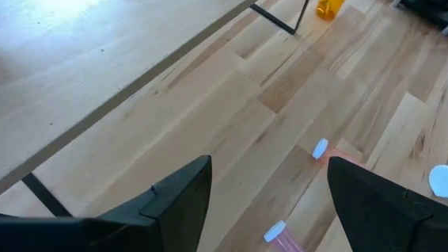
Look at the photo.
### Work out how much the end effector should move sideways and vertically to point at the round white cap at pixel (444, 182).
(A) 23.1cm right and 12.2cm up (B) 23.1cm left and 12.2cm up (C) 23.1cm left and 12.2cm down (D) 23.1cm right and 12.2cm down
(D)

### Along the gripper's axis, how far is the round white cap at pixel (444, 182) ahead of the jaws?
(A) 50.9cm (B) 17.8cm (C) 30.1cm
(B)

